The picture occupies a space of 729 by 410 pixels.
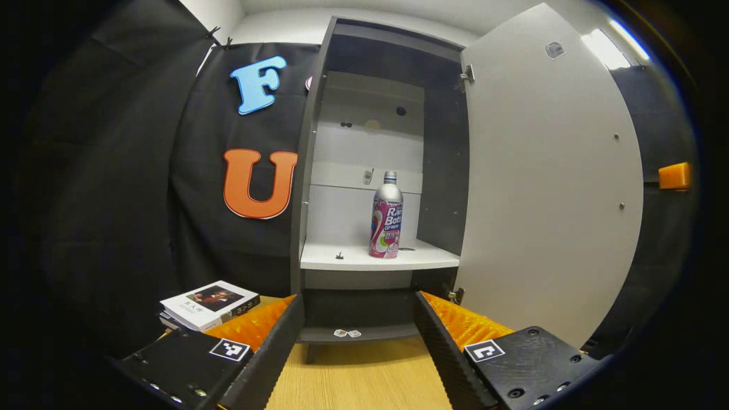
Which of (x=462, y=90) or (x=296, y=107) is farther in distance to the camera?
(x=296, y=107)

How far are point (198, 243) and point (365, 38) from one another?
36.95 inches

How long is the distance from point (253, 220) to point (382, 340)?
0.61m

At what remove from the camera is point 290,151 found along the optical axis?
798 mm

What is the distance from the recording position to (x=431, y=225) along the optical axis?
0.60 metres

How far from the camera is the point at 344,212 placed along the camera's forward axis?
626mm

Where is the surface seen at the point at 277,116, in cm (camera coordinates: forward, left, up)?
(80.3, 35.7, 41.0)

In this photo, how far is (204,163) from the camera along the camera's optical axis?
69.3cm

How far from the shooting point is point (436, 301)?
0.14 m

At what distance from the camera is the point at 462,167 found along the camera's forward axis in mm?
469

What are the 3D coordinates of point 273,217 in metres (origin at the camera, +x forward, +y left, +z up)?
(0.749, 0.323, -0.051)

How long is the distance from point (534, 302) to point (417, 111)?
2.246ft

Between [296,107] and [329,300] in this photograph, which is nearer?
[329,300]

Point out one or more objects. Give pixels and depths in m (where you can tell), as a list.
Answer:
- cabinet shelf (351, 258)
- bottle (387, 215): 0.437 m
- door (549, 175): 0.243 m

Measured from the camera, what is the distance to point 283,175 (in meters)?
0.77

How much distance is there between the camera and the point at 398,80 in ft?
2.07

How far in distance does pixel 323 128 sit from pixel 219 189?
468 mm

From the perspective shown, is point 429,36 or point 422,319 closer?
point 422,319
